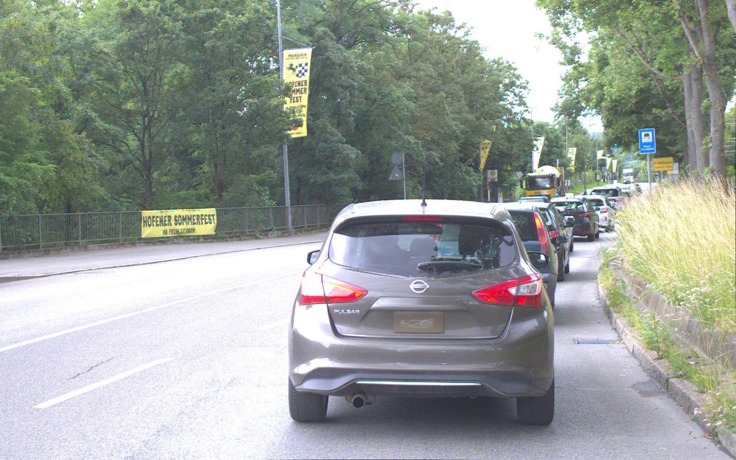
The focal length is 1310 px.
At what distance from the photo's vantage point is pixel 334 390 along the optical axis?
823 cm

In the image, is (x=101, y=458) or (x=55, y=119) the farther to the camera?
(x=55, y=119)

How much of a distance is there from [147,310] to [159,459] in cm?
1047

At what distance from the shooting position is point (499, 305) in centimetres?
819

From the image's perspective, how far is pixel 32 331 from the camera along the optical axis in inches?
601

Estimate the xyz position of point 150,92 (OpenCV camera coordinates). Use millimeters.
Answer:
(-8277, -5052, 50405)

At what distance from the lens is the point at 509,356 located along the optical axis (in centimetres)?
808

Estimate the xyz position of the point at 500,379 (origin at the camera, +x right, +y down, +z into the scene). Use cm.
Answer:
(83, 95, 813)

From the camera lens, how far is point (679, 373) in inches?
404

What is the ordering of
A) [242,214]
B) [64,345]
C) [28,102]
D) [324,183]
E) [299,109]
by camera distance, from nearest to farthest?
[64,345] < [28,102] < [242,214] < [299,109] < [324,183]

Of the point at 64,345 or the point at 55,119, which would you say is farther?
the point at 55,119

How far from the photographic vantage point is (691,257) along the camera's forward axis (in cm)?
1479

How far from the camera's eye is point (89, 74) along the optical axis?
154 feet

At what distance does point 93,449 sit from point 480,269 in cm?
265

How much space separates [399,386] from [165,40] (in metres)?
41.4

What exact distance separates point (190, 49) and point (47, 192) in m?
13.2

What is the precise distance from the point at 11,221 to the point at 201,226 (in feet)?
35.1

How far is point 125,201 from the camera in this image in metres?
47.0

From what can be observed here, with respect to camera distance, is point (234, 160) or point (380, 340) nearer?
point (380, 340)

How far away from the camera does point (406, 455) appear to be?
7.99m

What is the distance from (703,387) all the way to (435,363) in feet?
8.05

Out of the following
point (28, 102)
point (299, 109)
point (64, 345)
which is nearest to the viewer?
point (64, 345)

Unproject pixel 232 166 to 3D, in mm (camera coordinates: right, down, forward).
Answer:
(-5589, -2472, 55254)
